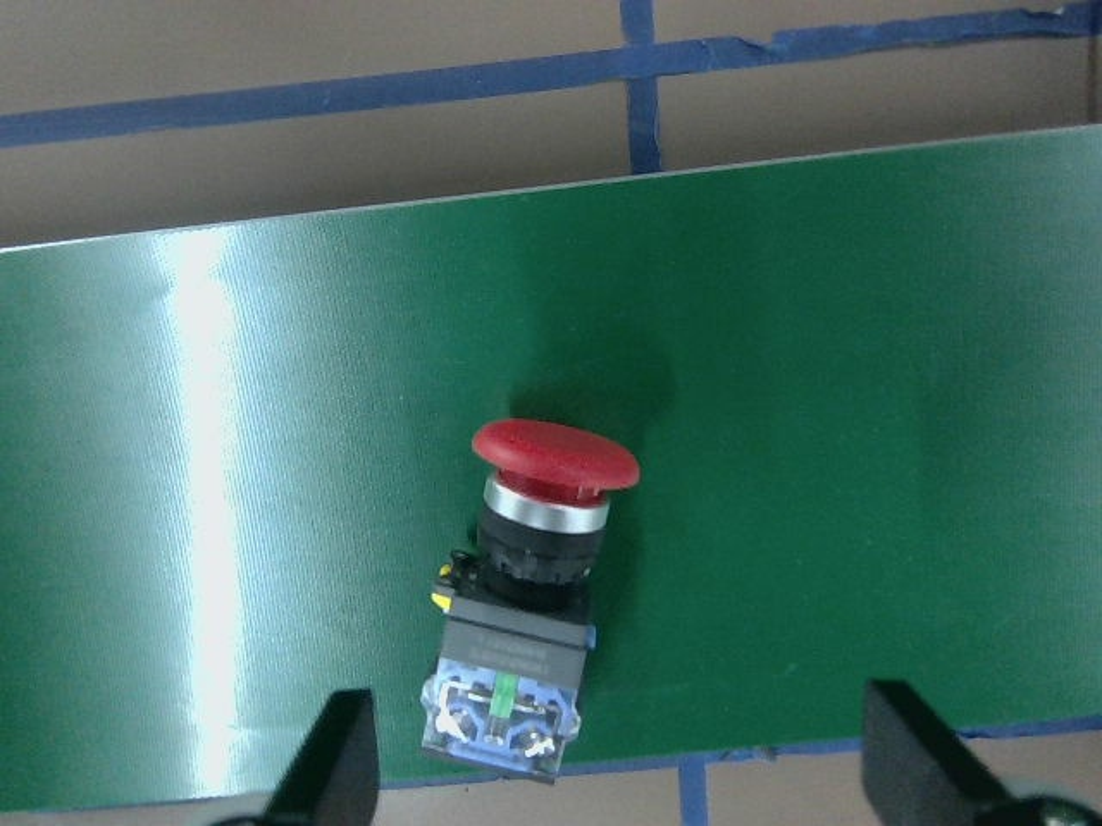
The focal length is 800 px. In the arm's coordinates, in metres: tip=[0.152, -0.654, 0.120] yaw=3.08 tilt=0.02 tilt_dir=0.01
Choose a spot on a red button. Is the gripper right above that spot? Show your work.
Red button: at (557, 463)
Where the gripper would land: (603, 613)
Error right in the image ≈ -0.011 m
Error up in the image ≈ 0.043 m
Image right, in the arm's axes = (cos(yaw), sin(yaw)) = (cos(3.08), sin(3.08)) = (-0.998, 0.062)
Image up, in the arm's axes = (-sin(yaw), cos(yaw)) = (-0.062, -0.998)
Move = error right × image right + error up × image up = -0.011 × (-0.998, 0.062) + 0.043 × (-0.062, -0.998) = (0.008, -0.044) m
New position = tip + move = (0.152, -0.654) + (0.008, -0.044) = (0.160, -0.698) m
Length of the move = √(0.008² + (-0.044)²) = 0.045 m
Lined up (within 0.02 m)? 0.045 ≥ 0.02, so no
